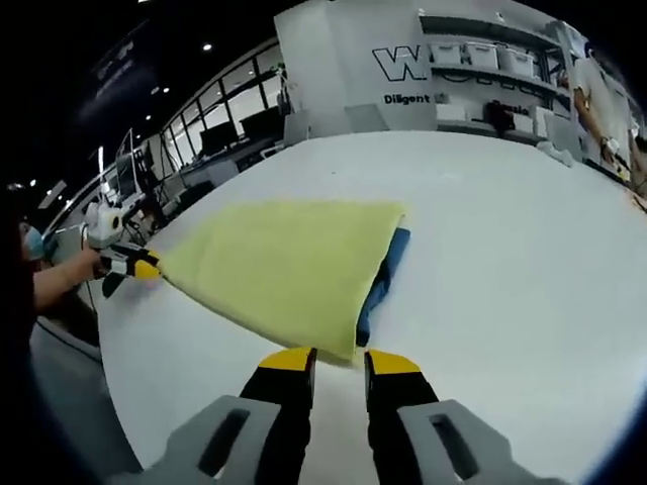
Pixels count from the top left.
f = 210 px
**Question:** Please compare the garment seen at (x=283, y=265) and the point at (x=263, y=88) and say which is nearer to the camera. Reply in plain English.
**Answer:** Comparing how far the garment seen at (x=283, y=265) and the point at (x=263, y=88) are from the camera, the nearer is the garment seen at (x=283, y=265).

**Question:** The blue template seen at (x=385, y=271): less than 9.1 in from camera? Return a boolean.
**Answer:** True

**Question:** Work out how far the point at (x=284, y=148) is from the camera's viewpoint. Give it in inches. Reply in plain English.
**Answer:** The estimated depth of the point at (x=284, y=148) from the camera is 79.4 in.

